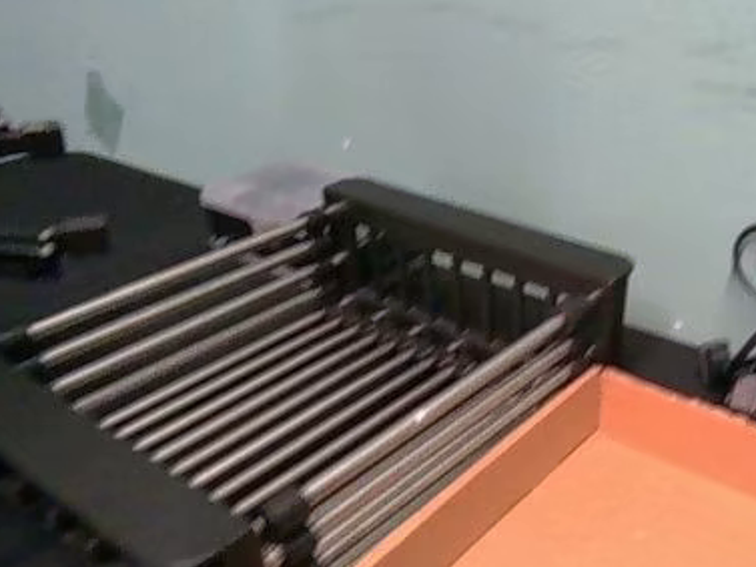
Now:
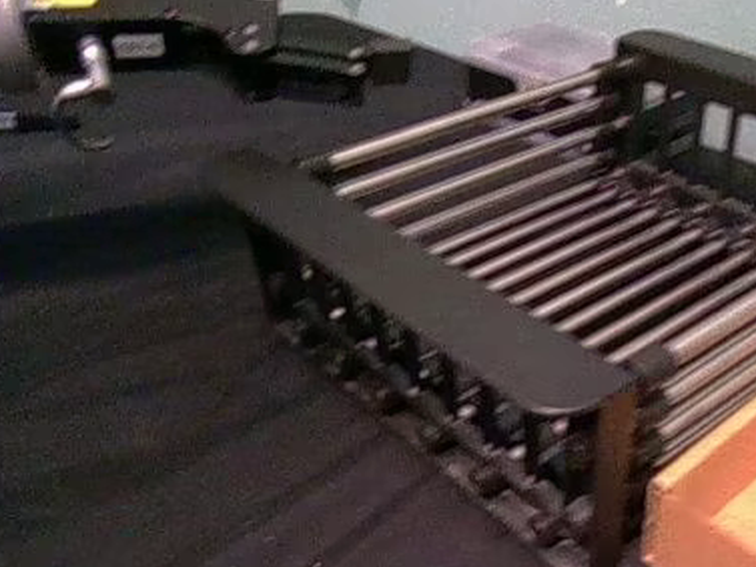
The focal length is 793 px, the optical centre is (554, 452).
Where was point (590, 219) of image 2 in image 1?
[313, 350]
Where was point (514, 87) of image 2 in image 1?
[249, 228]
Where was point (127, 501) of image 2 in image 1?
out of view
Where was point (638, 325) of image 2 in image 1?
[346, 448]
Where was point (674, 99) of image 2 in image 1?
[378, 238]
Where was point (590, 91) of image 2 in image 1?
[303, 235]
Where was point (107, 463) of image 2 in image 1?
out of view
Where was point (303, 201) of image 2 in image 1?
out of view
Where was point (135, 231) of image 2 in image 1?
out of view
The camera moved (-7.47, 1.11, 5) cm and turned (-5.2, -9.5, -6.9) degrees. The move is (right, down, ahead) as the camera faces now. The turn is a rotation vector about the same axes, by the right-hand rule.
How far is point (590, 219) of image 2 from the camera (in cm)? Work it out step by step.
Same point in image 1: (313, 350)
Lens distortion: small
Without the rotation = (313, 350) rotated by (5.2, 9.5, 6.9) degrees = (466, 260)
Disparity in x = 466 − 590 = -124 px
Pixels from centre = 466 − 554 = -88 px
Depth = (focal length × move right − pixels from centre × move ahead) / disparity = (793 × (-7.47) − (-88) × 5) / (-124) = (-5923.71 − (-440)) / (-124) = -5483.71 / (-124) = 44.2 cm
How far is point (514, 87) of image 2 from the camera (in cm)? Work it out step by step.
Same point in image 1: (249, 228)
Lens distortion: small
Without the rotation = (249, 228) rotated by (5.2, 9.5, 6.9) degrees = (417, 133)
Disparity in x = 417 − 514 = -97 px
Pixels from centre = 417 − 554 = -137 px
Depth = (focal length × move right − pixels from centre × move ahead) / disparity = (793 × (-7.47) − (-137) × 5) / (-97) = (-5923.71 − (-685)) / (-97) = -5238.71 / (-97) = 54.0 cm
